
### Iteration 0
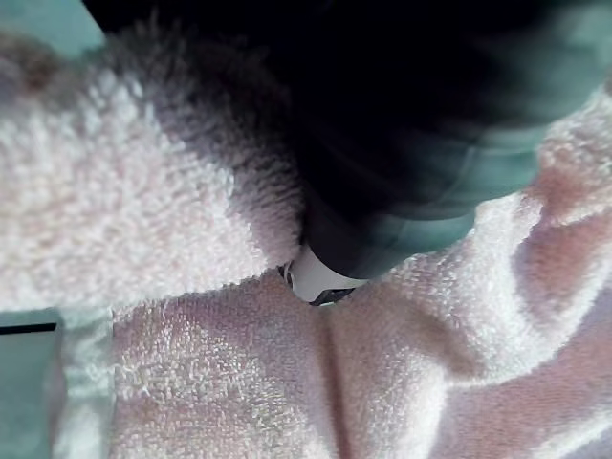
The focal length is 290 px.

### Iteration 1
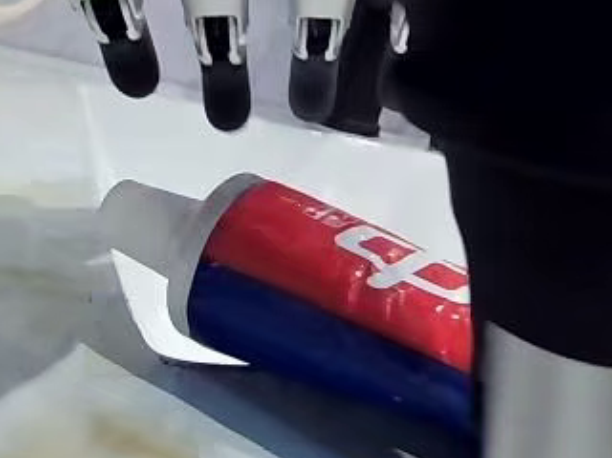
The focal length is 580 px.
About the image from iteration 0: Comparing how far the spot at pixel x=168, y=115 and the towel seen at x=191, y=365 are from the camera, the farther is the towel seen at x=191, y=365.
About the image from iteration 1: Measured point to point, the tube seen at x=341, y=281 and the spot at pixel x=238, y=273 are 24 mm apart.
